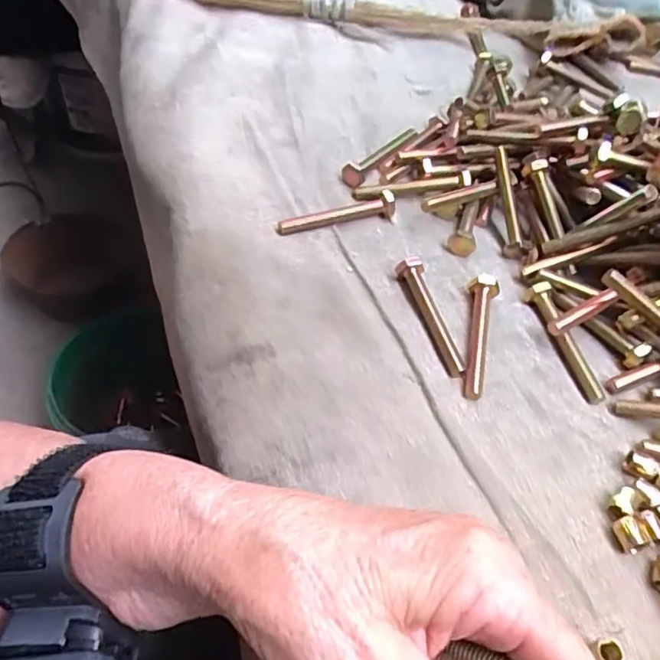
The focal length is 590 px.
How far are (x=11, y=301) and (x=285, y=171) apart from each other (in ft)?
2.188

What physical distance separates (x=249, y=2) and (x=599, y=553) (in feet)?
1.439

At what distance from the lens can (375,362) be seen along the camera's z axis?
26.2 cm

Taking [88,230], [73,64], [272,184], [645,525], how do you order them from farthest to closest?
1. [73,64]
2. [88,230]
3. [272,184]
4. [645,525]

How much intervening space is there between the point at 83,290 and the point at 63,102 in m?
0.478

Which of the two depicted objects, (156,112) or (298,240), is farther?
(156,112)

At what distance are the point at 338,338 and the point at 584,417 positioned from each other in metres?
0.115

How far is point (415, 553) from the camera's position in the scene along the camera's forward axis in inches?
5.87

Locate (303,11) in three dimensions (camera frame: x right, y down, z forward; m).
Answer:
(-0.020, -0.242, 0.446)

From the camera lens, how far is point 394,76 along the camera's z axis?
1.376ft

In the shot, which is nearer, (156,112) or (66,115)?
(156,112)

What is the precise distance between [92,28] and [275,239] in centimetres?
35.7

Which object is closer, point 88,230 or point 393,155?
point 393,155

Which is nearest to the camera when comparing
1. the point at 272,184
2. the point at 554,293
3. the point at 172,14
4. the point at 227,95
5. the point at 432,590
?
the point at 432,590

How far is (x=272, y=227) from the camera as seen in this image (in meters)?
0.311

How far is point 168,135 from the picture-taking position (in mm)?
351

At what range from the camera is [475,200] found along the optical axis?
332 mm

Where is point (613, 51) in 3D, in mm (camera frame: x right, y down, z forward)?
(214, -210, 442)

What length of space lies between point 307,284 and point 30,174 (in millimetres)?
978

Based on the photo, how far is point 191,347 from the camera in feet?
0.903

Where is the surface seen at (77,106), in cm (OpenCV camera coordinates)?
(-46.3, -41.1, 107.5)

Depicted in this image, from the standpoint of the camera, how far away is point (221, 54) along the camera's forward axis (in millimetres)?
410

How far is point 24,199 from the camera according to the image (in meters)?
1.052
